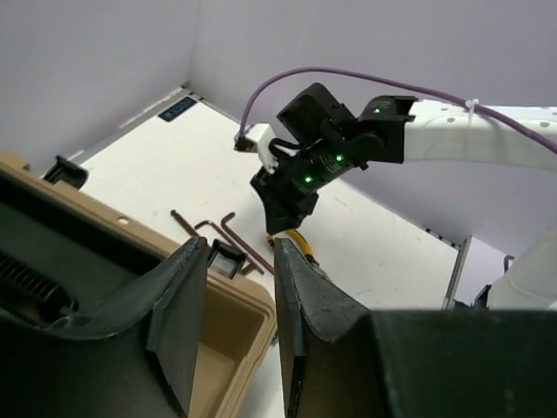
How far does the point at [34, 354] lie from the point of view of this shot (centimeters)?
~4.3 cm
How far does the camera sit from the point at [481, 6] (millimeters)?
~661 mm
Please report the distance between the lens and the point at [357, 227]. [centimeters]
~83.6 cm
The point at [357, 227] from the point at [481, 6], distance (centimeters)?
~43.1 cm
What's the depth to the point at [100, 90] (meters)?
~0.743 m
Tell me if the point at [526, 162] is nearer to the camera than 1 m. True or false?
True
